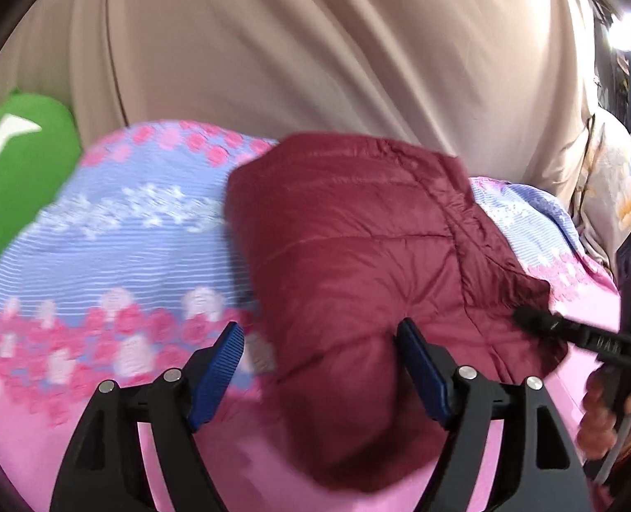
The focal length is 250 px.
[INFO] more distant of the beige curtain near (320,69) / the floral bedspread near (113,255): the beige curtain
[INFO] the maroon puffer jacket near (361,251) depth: 14.7cm
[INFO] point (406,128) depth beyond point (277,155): 18.4cm
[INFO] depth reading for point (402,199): 18.2cm
